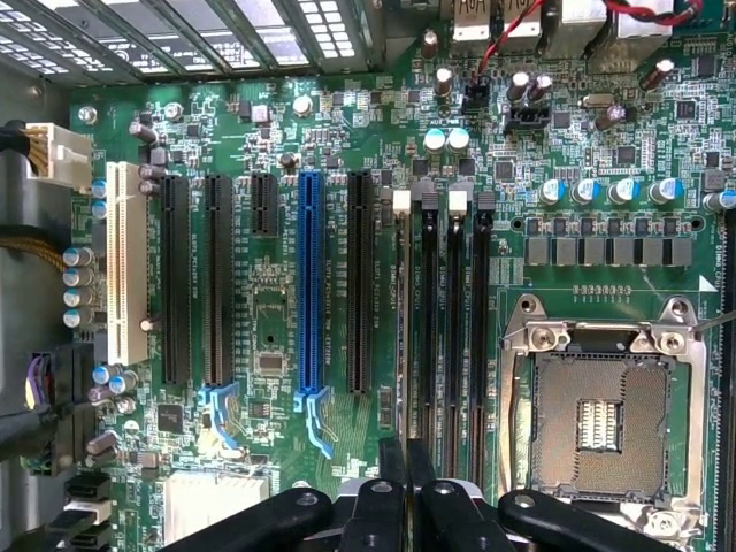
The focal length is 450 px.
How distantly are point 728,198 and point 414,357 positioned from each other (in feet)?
0.427

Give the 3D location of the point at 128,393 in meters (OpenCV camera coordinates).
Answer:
(-0.110, 0.052, 0.208)

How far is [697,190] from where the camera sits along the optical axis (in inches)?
6.77

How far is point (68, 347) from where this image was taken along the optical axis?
7.68 inches

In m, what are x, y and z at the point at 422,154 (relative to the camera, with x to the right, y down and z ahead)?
(0.023, -0.052, 0.186)

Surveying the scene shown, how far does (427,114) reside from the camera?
185 millimetres

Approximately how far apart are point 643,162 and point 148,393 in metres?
0.231

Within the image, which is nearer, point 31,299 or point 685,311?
point 685,311

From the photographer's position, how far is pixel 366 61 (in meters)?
0.179

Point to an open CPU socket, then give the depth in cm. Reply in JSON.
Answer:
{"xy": [598, 414], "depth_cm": 17.8}

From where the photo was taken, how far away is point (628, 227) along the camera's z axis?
0.176 meters

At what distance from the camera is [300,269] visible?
187mm

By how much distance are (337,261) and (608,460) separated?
0.135m

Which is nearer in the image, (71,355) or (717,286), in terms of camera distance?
(717,286)

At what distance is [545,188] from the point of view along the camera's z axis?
173mm

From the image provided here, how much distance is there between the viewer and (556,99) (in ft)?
0.584

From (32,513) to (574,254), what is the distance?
0.846 ft

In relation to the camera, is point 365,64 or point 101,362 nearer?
point 365,64
